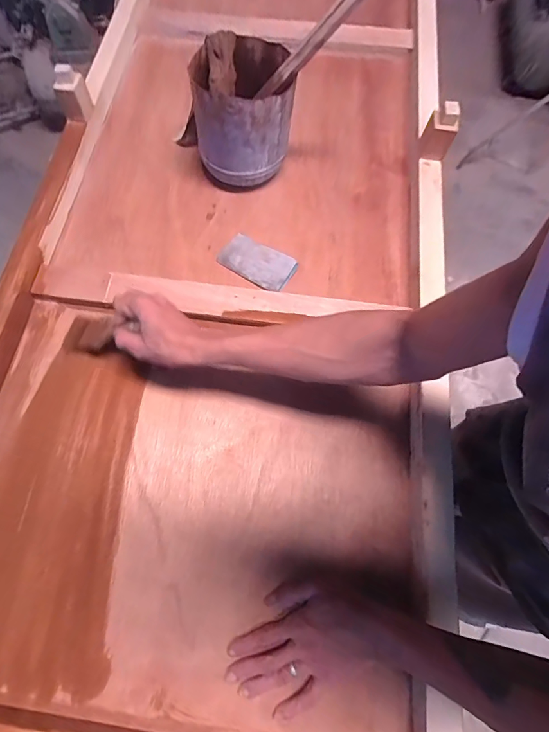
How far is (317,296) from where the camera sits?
574 mm

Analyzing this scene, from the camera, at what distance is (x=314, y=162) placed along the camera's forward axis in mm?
695

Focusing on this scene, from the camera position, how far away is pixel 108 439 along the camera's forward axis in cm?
48.2

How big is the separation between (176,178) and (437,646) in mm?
741

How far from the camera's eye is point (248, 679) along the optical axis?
38.2 centimetres

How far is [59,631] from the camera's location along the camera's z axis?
396 mm

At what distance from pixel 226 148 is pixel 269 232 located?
13.6cm

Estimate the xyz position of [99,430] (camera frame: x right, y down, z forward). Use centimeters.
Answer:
(-23.6, 8.7, 48.4)

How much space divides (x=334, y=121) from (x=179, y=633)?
2.841 ft

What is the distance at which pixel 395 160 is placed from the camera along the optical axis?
0.700m

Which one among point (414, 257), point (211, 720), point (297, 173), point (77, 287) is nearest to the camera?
point (211, 720)

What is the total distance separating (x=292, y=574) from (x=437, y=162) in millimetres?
660

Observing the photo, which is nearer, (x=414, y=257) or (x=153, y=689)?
(x=153, y=689)

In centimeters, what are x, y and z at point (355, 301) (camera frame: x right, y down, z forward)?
(11.5, -9.1, 56.5)

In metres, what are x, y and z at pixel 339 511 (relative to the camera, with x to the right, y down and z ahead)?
(0.081, 0.185, 0.475)

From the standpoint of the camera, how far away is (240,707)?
0.378 meters

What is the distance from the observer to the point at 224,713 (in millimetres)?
376

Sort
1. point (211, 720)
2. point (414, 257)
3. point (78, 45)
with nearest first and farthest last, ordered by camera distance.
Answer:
point (211, 720) → point (414, 257) → point (78, 45)

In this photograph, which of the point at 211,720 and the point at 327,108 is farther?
the point at 327,108

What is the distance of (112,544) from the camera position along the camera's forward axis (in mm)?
443

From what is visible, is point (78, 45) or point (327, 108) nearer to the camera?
point (327, 108)

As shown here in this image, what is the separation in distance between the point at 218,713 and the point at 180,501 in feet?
0.732

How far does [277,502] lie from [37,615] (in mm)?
308
